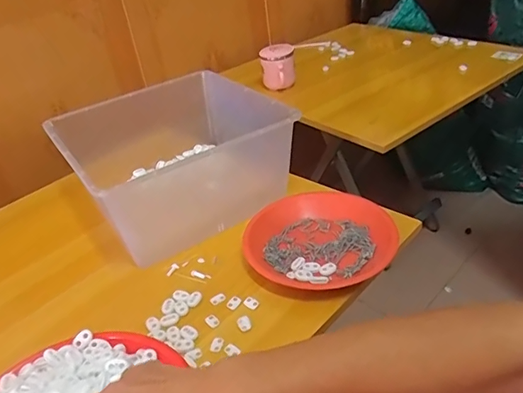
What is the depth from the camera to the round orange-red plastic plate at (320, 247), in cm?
61.4
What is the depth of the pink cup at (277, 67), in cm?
109.9
